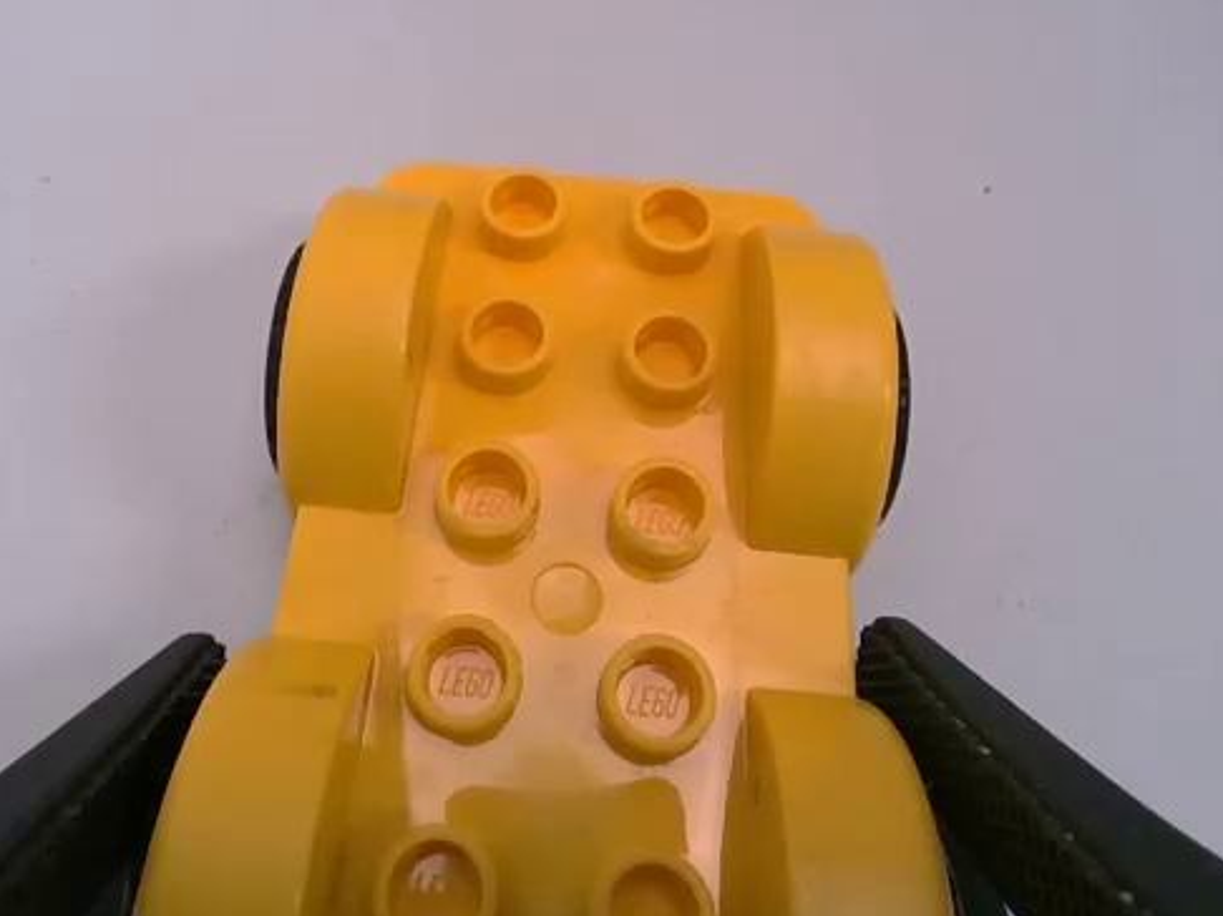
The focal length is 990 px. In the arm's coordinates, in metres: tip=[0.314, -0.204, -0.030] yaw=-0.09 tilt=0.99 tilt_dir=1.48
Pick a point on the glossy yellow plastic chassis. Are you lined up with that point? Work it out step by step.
Glossy yellow plastic chassis: pixel (564, 529)
Going straight down, the gripper lands at: (539, 683)
Offset right in the image ≈ 0.001 m
Offset up in the image ≈ 0.010 m
Image right, in the arm's axes = (cos(yaw), sin(yaw)) = (cos(-0.09), sin(-0.09)) = (0.996, -0.090)
Image up, in the arm's axes = (-sin(yaw), cos(yaw)) = (0.090, 0.996)
Move = offset right · image right + offset up · image up = 0.001 · (0.996, -0.090) + 0.010 · (0.090, 0.996) = (0.002, 0.010) m
New position = tip + move = (0.314, -0.204) + (0.002, 0.010) = (0.316, -0.194) m
Length of the move = √(0.002² + 0.010²) = 0.010 m
Lined up (within 0.02 m)? 0.010 < 0.02, so yes
